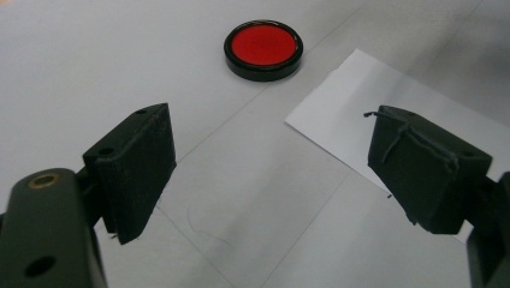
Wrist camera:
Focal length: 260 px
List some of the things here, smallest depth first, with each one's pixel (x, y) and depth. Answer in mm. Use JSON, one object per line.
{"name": "white paper sheet", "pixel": [331, 115], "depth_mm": 200}
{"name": "red and black disc", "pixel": [256, 51], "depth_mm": 223}

